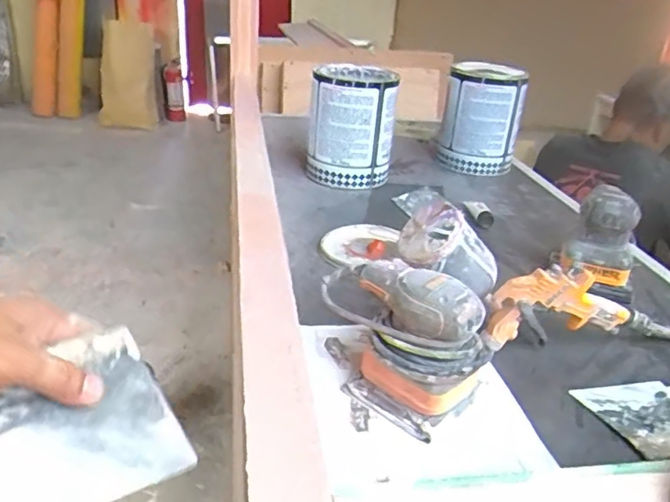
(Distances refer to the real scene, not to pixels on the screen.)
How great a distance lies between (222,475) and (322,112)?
2.995ft

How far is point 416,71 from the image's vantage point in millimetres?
1849

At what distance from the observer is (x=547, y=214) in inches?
39.84

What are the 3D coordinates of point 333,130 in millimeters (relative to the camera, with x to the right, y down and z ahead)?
(-2, -213, 1050)

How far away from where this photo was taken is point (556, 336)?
2.316ft

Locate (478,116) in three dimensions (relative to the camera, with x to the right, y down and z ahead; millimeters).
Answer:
(277, -259, 1141)

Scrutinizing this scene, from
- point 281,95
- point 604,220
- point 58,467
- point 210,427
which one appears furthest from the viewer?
point 281,95

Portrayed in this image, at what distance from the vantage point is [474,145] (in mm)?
1187

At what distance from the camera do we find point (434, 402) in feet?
1.772

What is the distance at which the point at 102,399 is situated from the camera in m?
0.362

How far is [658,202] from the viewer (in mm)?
1407

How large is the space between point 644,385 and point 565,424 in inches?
4.82

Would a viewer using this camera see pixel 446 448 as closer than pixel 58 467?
No

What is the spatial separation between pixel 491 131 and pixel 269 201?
58.6 cm

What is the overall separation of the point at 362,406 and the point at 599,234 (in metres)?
0.401

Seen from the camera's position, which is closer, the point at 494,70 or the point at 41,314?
the point at 41,314

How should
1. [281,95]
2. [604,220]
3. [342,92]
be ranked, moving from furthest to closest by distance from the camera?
[281,95] → [342,92] → [604,220]

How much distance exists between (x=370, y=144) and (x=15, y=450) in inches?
31.95

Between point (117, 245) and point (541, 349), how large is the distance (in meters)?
1.919

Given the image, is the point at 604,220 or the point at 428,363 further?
the point at 604,220

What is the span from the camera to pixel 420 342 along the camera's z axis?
53.4 centimetres

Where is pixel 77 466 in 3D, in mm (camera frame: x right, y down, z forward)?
(-145, 122, 334)

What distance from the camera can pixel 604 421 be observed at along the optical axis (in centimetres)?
57.5
